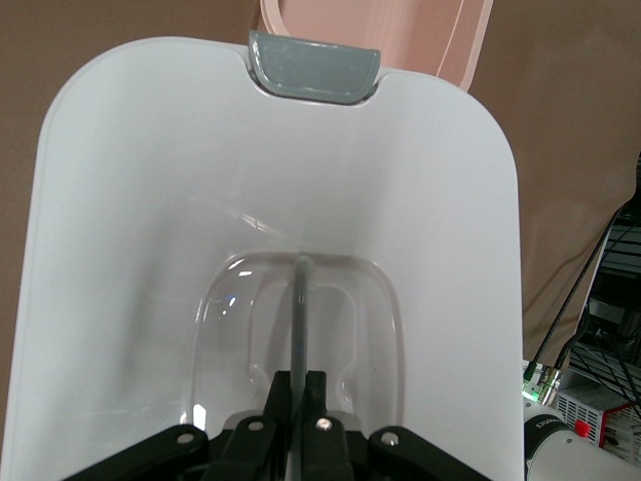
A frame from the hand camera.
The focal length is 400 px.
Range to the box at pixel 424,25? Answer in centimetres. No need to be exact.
40
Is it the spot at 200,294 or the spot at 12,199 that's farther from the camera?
spot at 12,199
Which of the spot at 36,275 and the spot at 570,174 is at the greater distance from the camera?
spot at 570,174
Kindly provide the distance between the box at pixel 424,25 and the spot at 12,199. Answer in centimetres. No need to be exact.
44
